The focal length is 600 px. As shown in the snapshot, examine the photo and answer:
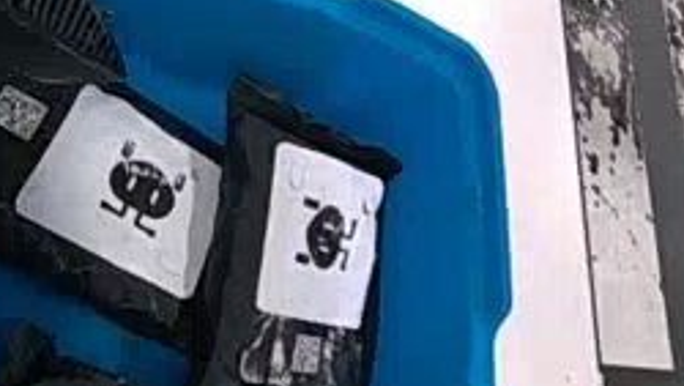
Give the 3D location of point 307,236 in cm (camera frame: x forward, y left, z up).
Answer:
(22.8, 1.3, -1.7)

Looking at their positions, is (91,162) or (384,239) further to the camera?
(384,239)

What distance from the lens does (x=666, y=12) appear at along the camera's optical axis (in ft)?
8.402

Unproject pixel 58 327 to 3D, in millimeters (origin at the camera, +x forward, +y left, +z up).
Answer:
(200, 98, -46)

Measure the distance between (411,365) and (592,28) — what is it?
217.9 centimetres

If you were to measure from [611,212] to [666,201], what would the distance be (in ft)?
1.243

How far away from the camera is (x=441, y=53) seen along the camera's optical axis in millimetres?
264

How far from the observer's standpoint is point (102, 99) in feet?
0.674

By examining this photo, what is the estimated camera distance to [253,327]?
0.683 ft

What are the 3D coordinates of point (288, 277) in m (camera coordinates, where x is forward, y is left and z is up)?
(0.220, 0.020, -0.032)

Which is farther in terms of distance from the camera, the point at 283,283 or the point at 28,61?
the point at 283,283

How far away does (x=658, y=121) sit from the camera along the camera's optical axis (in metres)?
2.256

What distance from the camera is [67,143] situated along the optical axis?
19.3 cm

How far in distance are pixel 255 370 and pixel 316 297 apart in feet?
0.120

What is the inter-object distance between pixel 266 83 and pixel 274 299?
10.2 centimetres

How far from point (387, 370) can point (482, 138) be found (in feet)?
0.357

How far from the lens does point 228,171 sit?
8.97 inches

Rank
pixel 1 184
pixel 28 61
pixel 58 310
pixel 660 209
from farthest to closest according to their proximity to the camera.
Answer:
pixel 660 209, pixel 58 310, pixel 1 184, pixel 28 61

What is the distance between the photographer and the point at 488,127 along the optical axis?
261 mm

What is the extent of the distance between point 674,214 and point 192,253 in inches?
90.53

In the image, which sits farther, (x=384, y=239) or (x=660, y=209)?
(x=660, y=209)

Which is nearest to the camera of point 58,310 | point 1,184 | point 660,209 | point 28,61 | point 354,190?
point 28,61

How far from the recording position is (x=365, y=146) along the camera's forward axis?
26.5 cm
